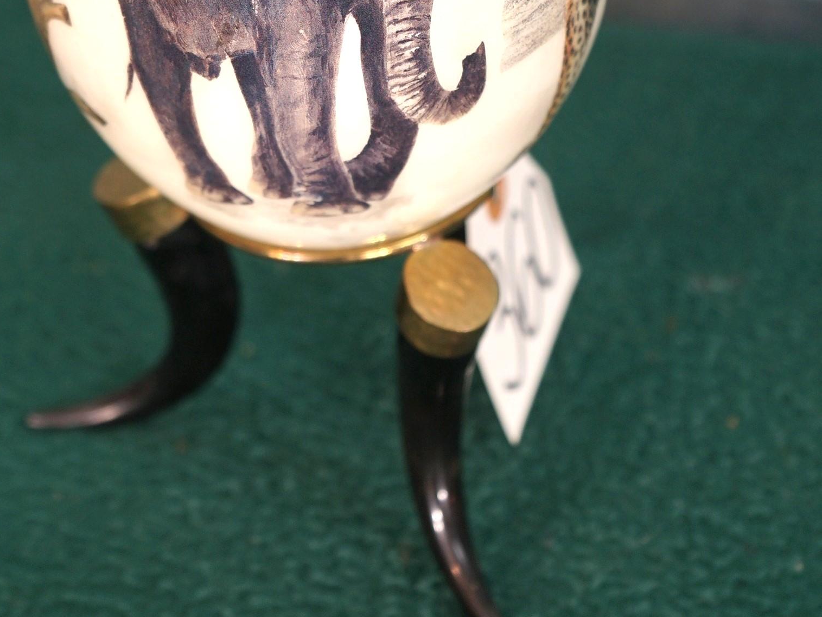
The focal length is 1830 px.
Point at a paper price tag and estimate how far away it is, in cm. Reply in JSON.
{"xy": [523, 287], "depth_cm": 42.5}
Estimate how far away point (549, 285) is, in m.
0.439
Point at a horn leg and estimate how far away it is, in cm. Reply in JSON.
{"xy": [438, 413], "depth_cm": 39.0}
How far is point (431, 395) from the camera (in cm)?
38.7
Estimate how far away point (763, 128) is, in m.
0.560
